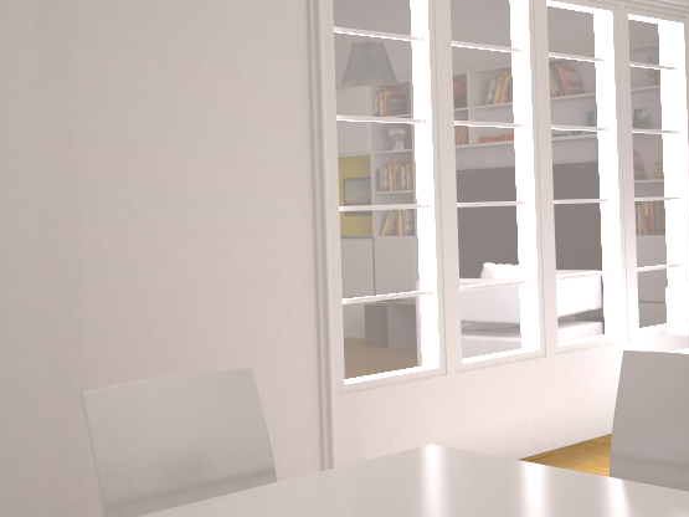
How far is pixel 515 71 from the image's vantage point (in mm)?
5789

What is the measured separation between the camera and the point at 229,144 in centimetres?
437

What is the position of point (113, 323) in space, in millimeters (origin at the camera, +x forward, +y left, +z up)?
(4002, 846, -240)

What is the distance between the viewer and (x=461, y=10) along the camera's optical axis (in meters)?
5.47

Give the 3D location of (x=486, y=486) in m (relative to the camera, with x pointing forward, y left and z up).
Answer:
(2.32, -0.29, -0.47)

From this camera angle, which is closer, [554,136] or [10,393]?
[10,393]

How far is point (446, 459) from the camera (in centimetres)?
257

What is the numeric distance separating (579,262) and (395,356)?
1545 millimetres

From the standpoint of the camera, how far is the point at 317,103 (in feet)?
15.4

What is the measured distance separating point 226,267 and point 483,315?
5.62ft

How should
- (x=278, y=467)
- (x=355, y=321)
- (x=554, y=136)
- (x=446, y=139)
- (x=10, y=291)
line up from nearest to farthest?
(x=10, y=291) < (x=278, y=467) < (x=355, y=321) < (x=446, y=139) < (x=554, y=136)

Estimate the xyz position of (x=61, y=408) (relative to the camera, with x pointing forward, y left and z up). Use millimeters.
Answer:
(3858, 1000, -529)

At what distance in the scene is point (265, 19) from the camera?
4502mm

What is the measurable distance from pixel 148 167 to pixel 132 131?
0.15 meters

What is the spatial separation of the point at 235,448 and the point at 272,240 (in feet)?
6.69

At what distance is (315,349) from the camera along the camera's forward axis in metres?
4.73

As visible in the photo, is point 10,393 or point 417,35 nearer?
point 10,393

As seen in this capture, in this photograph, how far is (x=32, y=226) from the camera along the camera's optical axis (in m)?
3.56

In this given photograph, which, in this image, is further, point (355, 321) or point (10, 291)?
point (355, 321)

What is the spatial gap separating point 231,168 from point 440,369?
5.13 feet

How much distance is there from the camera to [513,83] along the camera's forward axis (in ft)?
18.9

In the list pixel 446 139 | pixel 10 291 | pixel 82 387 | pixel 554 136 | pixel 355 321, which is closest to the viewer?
pixel 10 291

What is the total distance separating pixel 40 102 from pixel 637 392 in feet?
7.27
